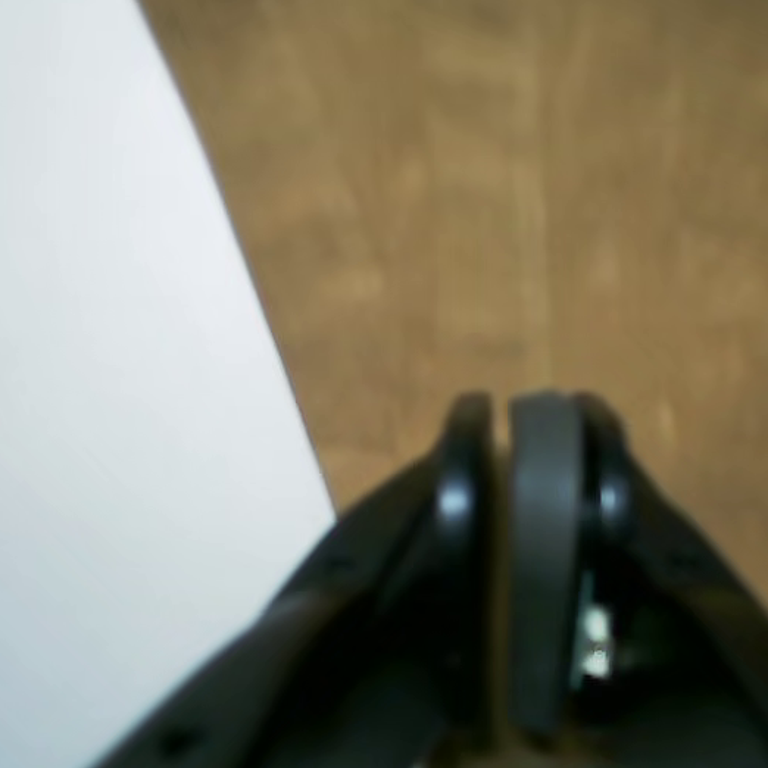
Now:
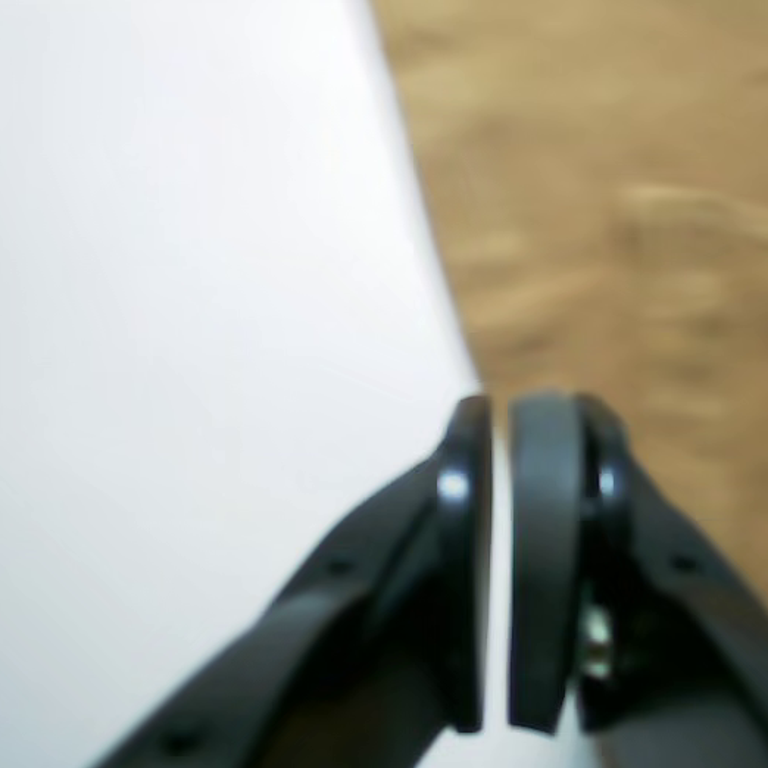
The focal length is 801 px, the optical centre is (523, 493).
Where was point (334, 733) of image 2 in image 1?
on the gripper
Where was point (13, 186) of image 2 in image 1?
out of view
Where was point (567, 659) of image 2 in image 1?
on the gripper
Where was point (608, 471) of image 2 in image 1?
on the gripper
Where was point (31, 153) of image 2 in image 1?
out of view
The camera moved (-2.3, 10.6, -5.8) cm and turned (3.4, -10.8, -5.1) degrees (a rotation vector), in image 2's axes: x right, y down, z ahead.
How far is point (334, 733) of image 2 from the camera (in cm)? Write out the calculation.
Same point in image 1: it moves with the camera, so can't triangulate
Estimated depth ≈ 7.5 cm
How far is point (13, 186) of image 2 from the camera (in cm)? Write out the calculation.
Same point in image 1: out of view, so can't triangulate
Estimated depth ≈ 23.0 cm
